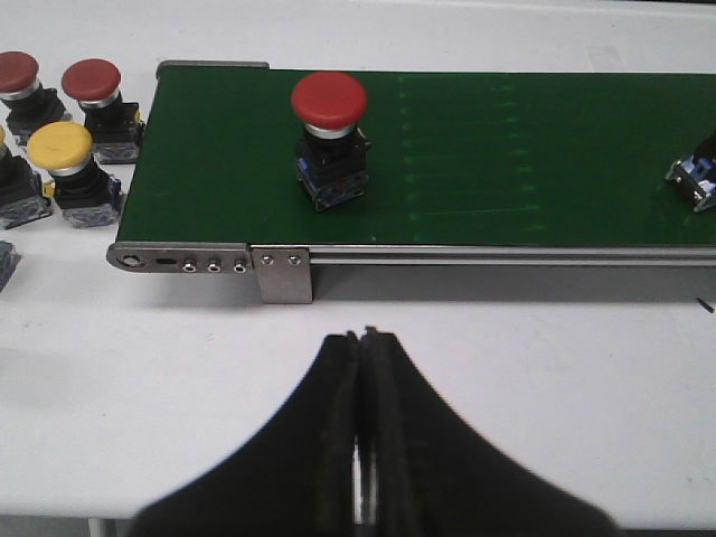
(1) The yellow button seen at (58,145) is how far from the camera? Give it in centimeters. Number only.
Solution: 34.1
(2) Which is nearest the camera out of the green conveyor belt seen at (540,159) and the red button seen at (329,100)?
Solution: red button
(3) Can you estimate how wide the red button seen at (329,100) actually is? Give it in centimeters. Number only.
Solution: 3.9
